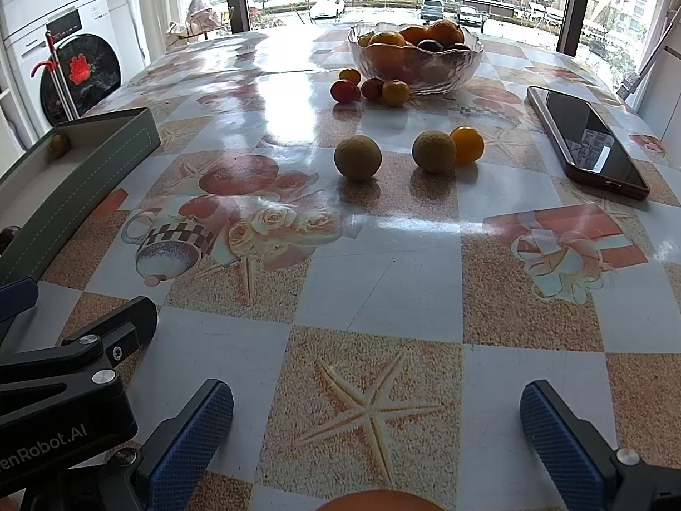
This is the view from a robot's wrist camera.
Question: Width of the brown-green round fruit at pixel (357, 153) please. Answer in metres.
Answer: about 0.025 m

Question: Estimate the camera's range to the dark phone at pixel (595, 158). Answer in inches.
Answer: about 7.9 in

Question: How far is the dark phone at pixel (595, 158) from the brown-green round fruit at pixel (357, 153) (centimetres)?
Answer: about 17.5 cm

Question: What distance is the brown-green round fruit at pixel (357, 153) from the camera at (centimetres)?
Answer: about 17.1 cm

